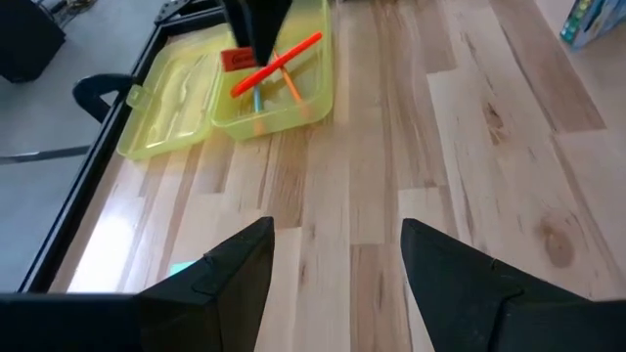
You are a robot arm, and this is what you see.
**Question:** Is the red-orange marker at [279, 64] sitting left or right of the fingertips?
(A) left
(B) right
**Answer:** A

**Question:** Report the depth value at the red-orange marker at [279, 64].
(A) 79.5 centimetres
(B) 38.9 centimetres
**Answer:** B

**Question:** On the wrist camera, does the arm need to shift up or down to be pointed dead at the red-orange marker at [279, 64]?
(A) down
(B) up
**Answer:** B

